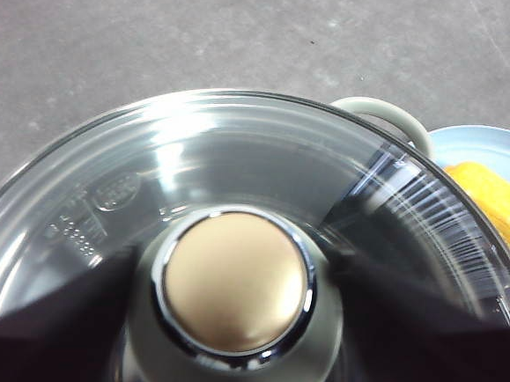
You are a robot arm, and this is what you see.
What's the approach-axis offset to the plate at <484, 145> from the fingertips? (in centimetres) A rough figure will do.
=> Roughly 23 cm ahead of the tips.
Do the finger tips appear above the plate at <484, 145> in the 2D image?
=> No.
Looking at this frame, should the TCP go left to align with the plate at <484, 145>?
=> No
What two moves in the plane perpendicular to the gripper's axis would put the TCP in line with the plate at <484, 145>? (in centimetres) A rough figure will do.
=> Move 22 cm right and 3 cm down.
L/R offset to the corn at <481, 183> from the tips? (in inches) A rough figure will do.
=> Maybe 7 in right.
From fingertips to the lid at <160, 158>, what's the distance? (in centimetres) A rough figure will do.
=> 9 cm in a straight line.
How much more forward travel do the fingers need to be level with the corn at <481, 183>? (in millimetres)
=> About 169 mm along the axis.
